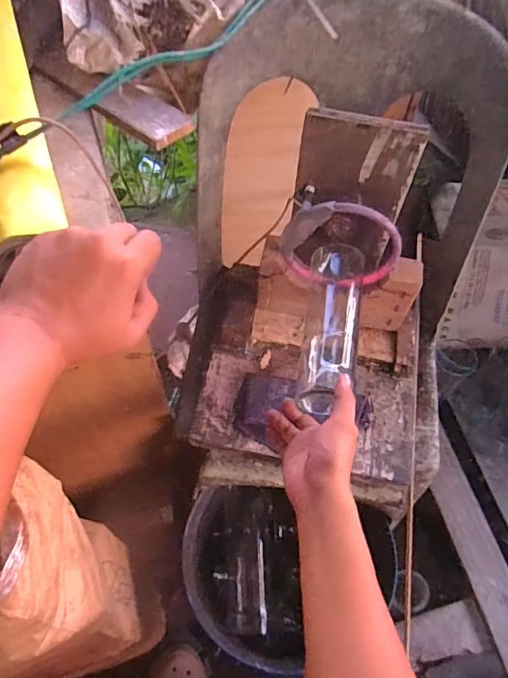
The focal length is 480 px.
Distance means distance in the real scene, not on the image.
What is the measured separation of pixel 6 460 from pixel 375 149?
20.80 inches

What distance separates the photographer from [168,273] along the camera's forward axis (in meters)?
1.340

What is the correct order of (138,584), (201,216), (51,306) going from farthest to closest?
(138,584) > (201,216) > (51,306)

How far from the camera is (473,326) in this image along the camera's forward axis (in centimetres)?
100.1

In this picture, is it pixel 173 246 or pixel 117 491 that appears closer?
pixel 117 491

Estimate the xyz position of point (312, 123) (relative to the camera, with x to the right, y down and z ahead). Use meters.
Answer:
(0.066, -0.244, 0.591)

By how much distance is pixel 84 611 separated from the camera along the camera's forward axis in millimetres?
417

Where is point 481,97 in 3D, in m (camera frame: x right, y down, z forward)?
(0.260, -0.272, 0.599)

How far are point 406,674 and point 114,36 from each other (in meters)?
0.691

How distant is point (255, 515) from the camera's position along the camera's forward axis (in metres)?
0.735

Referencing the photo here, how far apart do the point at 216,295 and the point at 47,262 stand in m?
0.432

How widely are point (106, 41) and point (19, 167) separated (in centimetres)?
22.8

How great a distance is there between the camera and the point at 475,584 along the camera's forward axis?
2.729 ft

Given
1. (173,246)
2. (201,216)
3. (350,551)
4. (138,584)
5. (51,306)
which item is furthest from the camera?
(173,246)

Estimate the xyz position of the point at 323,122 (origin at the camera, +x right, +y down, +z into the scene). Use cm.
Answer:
(7.8, -24.4, 58.7)

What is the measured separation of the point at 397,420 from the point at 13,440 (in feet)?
1.700

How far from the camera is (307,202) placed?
59.5 centimetres

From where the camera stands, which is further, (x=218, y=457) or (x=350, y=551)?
(x=218, y=457)

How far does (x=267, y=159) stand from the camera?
935 millimetres

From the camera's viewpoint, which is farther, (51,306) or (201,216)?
(201,216)

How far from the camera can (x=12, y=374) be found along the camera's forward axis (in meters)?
0.287

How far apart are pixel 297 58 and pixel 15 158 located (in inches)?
14.61

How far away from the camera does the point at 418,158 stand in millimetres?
599
